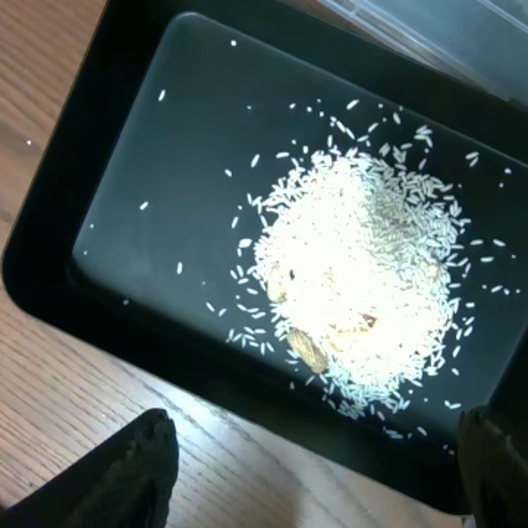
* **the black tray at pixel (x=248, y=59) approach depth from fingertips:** 21 centimetres.
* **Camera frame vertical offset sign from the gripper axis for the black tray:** Up.
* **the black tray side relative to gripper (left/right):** Left.
